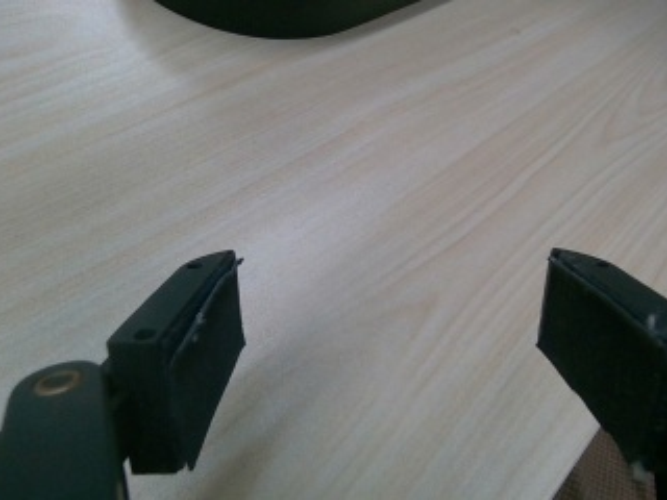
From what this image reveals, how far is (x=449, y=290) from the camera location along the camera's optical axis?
16.6cm

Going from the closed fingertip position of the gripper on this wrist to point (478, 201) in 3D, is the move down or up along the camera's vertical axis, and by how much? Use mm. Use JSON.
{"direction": "up", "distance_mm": 28}

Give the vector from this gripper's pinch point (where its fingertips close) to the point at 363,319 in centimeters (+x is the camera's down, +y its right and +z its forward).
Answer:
(1.6, -0.3, 4.1)

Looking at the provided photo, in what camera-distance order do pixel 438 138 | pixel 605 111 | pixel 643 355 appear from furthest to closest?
pixel 605 111 → pixel 438 138 → pixel 643 355

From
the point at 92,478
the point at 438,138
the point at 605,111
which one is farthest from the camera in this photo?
the point at 605,111

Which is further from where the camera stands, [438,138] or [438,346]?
[438,138]

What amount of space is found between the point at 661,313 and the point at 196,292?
0.077 m

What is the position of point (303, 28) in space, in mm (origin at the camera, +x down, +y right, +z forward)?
(-101, -14, 206)

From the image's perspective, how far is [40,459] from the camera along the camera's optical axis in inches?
1.99

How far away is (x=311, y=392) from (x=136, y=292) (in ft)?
0.207

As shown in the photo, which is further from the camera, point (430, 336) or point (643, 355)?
point (430, 336)

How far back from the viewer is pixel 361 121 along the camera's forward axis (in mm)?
196

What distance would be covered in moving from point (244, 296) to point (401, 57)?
14.5cm

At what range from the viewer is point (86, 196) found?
155mm

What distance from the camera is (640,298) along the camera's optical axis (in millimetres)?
75

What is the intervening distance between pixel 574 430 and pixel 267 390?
104 millimetres

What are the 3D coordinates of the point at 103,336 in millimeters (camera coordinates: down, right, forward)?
(26, -68, 136)

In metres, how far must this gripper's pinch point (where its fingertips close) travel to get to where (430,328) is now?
0.053

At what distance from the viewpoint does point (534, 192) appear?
0.198 m

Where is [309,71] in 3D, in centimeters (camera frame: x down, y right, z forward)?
(-8.0, -1.1, 20.3)

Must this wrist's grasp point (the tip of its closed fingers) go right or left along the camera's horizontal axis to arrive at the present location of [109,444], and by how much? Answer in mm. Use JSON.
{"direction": "left", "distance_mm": 39}

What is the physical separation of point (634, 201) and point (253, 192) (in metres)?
0.177

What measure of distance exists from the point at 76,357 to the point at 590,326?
0.435 ft

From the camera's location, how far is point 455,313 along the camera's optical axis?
16.3 centimetres

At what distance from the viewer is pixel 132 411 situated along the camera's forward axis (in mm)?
66

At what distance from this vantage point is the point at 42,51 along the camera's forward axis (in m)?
0.178

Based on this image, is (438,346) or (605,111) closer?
(438,346)
